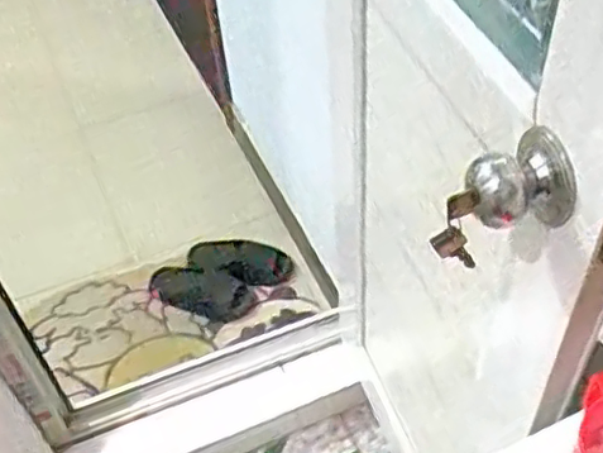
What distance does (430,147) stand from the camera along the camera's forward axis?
1.331 m

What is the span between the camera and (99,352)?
5.483ft

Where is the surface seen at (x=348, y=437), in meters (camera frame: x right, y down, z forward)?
(0.088, 0.397, 1.405)

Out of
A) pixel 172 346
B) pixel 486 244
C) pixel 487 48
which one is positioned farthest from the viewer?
pixel 172 346

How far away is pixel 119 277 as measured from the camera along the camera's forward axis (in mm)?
1746

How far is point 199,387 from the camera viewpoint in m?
1.392

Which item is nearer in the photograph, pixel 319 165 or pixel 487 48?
pixel 487 48

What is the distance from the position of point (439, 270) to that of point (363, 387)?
260 mm

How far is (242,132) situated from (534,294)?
0.646m

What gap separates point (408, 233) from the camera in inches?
53.96

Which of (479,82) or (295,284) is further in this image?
(295,284)

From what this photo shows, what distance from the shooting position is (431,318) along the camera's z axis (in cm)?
137.5

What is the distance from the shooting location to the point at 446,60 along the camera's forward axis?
3.991 feet

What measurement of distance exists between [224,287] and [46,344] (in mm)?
401

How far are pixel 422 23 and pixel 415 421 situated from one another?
71.0cm

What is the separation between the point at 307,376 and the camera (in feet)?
4.600

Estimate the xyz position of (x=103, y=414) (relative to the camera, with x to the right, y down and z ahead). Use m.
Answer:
(-0.347, 0.329, 1.332)

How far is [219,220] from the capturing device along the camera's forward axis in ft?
5.990

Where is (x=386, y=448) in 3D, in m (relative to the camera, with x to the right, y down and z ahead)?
(0.158, 0.416, 1.391)

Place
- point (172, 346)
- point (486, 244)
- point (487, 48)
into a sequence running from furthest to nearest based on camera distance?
point (172, 346)
point (486, 244)
point (487, 48)

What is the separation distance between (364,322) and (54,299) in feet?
2.423

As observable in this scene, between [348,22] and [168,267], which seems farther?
[168,267]

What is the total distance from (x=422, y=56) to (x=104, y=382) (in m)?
0.970
